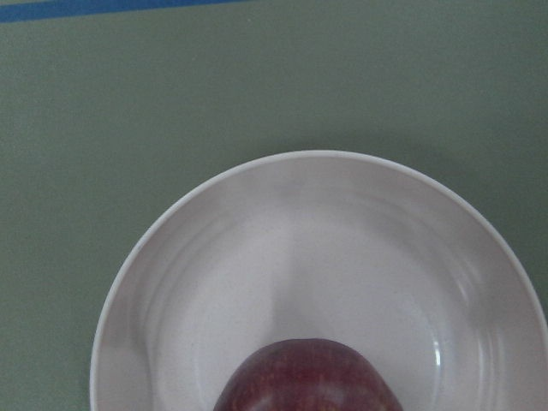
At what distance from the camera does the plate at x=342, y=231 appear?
0.198 m

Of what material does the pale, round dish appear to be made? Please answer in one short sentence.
It appears to be made of a smooth, glossy material such as plastic or glazed ceramic.

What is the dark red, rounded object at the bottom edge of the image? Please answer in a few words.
A red apple, partly in view

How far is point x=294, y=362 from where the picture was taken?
0.145 m

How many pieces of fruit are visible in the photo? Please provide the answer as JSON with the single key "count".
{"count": 1}

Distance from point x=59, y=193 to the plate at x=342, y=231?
0.148 m

